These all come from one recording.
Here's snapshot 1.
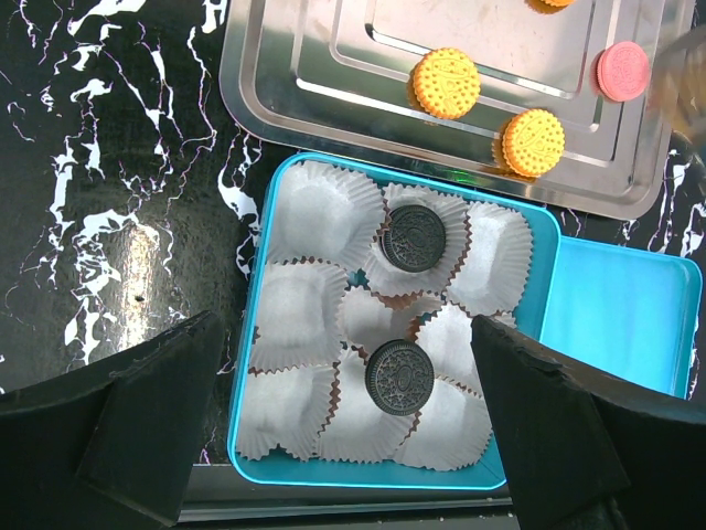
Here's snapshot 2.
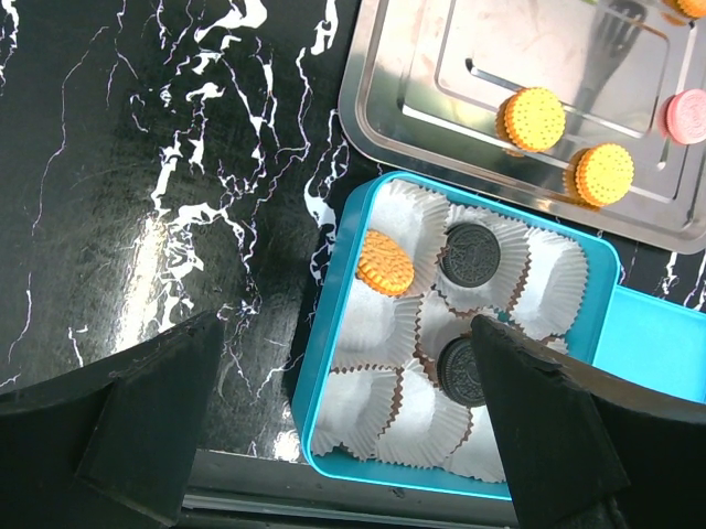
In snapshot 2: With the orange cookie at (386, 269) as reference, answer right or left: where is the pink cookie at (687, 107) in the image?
right

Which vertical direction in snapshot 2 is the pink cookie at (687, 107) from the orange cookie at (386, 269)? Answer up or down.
up

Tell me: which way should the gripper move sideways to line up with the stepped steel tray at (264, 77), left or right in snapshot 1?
left

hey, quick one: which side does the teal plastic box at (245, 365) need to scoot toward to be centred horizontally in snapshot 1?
right

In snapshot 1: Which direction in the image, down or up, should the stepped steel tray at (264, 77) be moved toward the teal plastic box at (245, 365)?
down

